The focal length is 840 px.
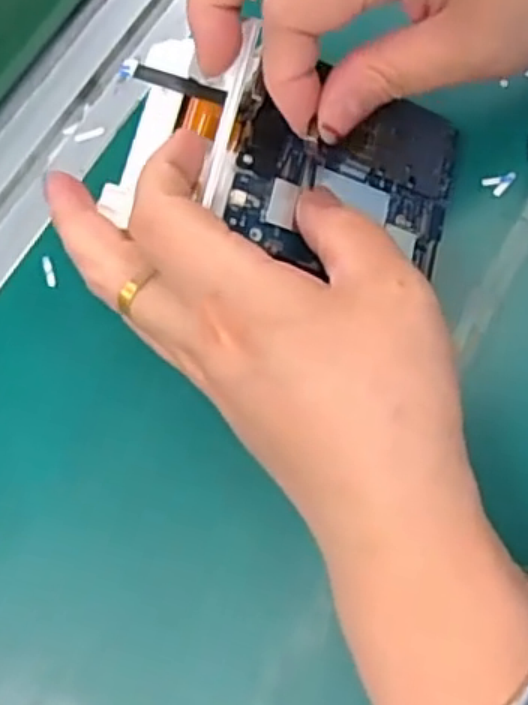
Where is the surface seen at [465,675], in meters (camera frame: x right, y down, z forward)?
(0.049, 0.076, 0.220)

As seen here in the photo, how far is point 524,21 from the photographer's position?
222 mm

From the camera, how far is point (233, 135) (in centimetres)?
27.5

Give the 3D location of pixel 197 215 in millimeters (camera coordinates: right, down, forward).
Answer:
(-19, -38, 234)

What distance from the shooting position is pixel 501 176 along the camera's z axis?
31.0 cm

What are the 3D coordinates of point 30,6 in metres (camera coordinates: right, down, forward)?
(-0.110, -0.162, 0.379)

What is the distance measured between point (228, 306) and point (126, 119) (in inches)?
5.33

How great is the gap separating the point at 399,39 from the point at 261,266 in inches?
3.11

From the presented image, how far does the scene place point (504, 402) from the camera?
12.10 inches

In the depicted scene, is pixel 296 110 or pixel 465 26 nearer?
pixel 465 26

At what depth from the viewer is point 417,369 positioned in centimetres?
22.1

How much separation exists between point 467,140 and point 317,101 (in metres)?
0.09

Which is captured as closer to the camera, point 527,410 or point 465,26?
point 465,26

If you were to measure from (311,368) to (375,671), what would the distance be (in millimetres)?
79

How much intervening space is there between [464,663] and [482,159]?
0.17 m

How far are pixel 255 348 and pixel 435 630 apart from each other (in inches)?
3.19

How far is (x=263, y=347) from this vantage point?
221mm

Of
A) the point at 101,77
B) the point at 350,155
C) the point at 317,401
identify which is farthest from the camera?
the point at 101,77

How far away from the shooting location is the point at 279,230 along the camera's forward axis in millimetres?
270

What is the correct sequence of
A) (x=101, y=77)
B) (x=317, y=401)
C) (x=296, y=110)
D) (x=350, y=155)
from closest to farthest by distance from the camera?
(x=317, y=401), (x=296, y=110), (x=350, y=155), (x=101, y=77)

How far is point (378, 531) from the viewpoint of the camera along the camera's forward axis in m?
0.22

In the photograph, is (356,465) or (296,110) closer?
(356,465)

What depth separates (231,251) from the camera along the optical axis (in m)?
0.23
